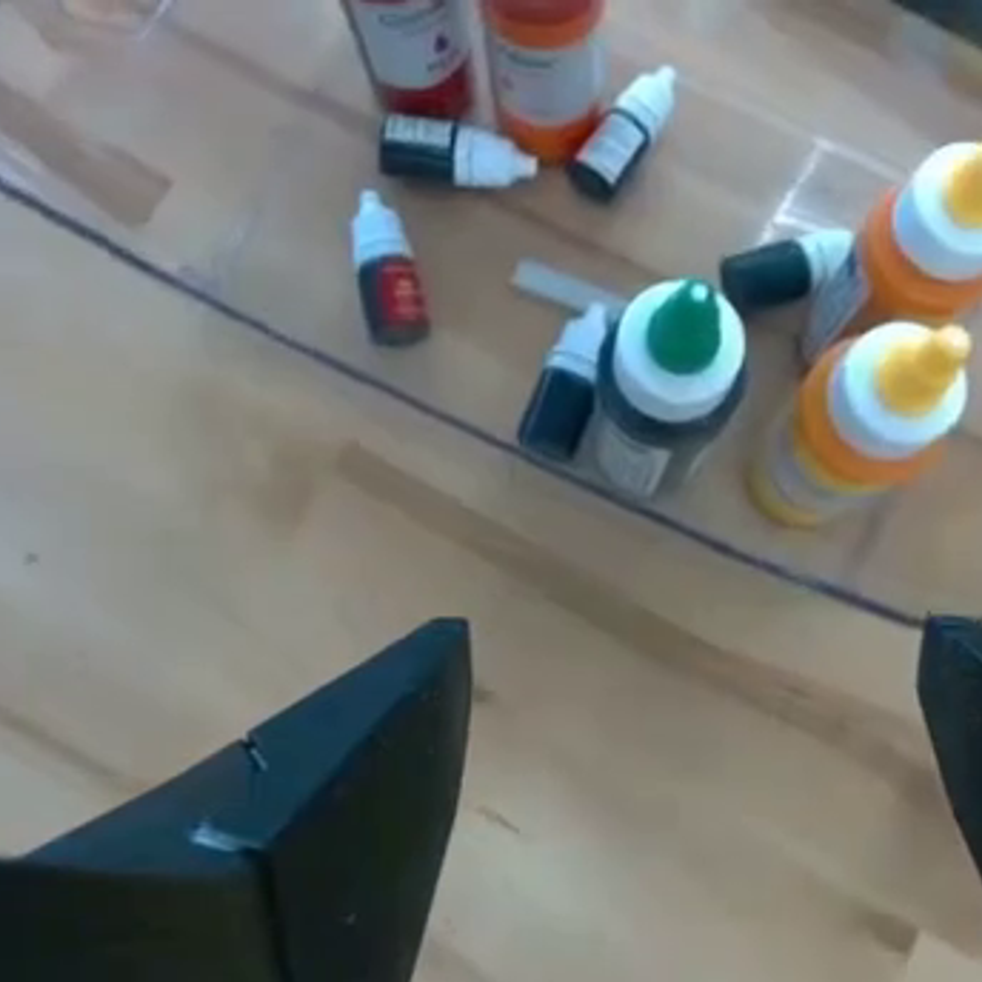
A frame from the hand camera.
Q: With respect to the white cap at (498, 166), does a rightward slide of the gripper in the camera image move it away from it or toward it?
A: Away from it.
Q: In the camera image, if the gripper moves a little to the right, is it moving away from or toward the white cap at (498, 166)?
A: Away from.
